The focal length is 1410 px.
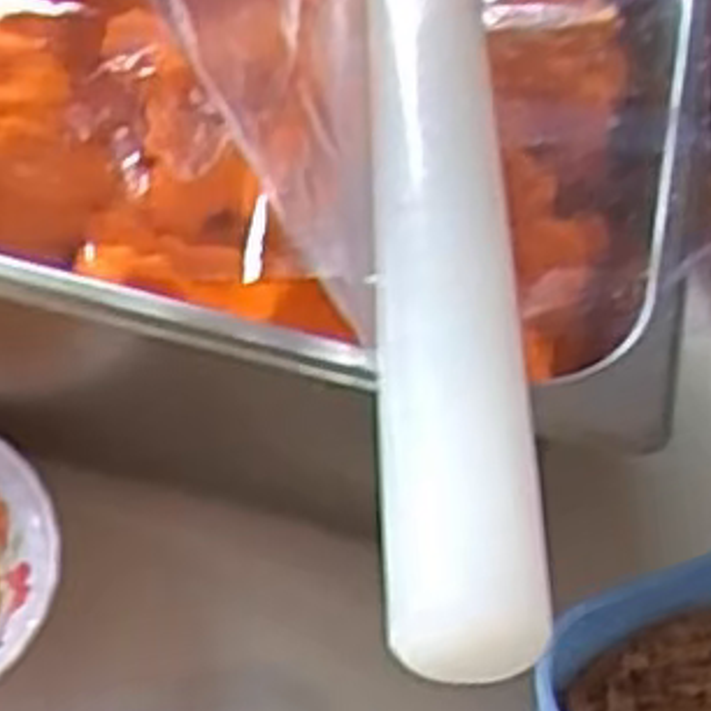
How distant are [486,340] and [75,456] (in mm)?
213

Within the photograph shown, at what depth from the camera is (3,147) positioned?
1.515 feet

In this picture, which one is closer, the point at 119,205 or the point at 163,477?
the point at 119,205

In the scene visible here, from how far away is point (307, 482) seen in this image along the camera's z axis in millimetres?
530

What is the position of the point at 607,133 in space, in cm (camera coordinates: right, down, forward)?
(8.6, -7.6, 49.5)

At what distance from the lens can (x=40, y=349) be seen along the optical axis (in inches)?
19.86

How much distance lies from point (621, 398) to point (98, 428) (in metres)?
0.203

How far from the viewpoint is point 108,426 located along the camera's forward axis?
0.527 meters

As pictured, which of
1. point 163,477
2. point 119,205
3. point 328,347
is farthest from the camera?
point 163,477

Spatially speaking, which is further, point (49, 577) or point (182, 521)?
point (182, 521)

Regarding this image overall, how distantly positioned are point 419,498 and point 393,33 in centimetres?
18.2

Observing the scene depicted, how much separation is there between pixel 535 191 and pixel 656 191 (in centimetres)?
4.0

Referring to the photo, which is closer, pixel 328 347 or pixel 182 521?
pixel 328 347

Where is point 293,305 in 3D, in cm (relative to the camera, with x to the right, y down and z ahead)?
(-2.0, -1.6, 46.3)

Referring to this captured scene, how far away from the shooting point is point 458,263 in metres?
0.402

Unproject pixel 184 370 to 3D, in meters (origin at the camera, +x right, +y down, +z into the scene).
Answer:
(-0.061, 0.005, 0.506)

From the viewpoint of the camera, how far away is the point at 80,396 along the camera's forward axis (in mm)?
519

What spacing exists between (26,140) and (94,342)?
7.8cm

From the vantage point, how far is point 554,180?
48.3 cm

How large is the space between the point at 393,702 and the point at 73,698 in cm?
11.8

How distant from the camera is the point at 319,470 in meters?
0.526

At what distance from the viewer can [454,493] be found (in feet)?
1.168

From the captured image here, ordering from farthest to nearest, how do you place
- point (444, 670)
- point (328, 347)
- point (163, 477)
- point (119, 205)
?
1. point (163, 477)
2. point (119, 205)
3. point (328, 347)
4. point (444, 670)
